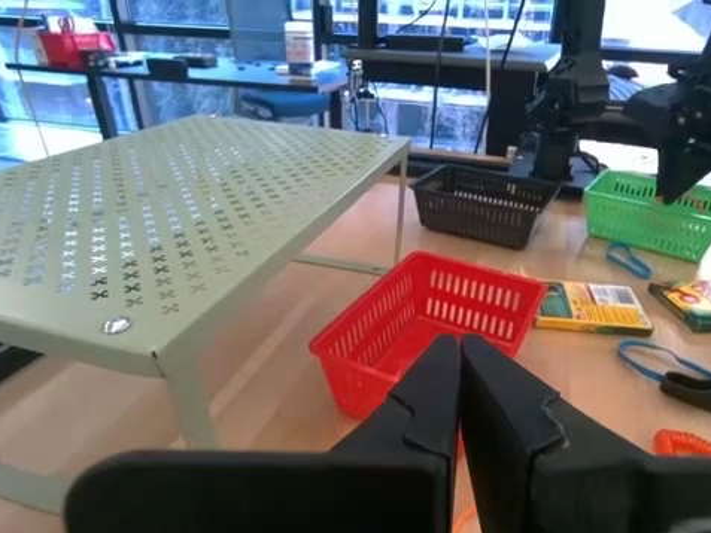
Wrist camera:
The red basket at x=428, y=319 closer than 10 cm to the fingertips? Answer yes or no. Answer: no
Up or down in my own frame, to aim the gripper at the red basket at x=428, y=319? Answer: down
